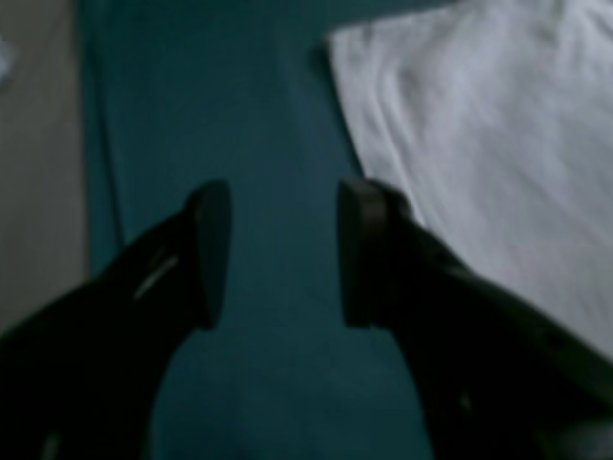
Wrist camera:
How far is the point at x=391, y=24 located from the point at x=210, y=46, in centimeters?
It's about 15 centimeters.
Straight-line distance, the point at x=327, y=277 to the point at x=230, y=404, in centimeters?
Just about 11 centimeters.
please estimate depth for the point at x=391, y=24
(in centimeters)
The point at x=391, y=24 sits about 29 centimeters away.
So how far away from us is the point at x=154, y=165 in this picture, in centimeters?
The camera is 26 centimeters from the point at x=154, y=165.
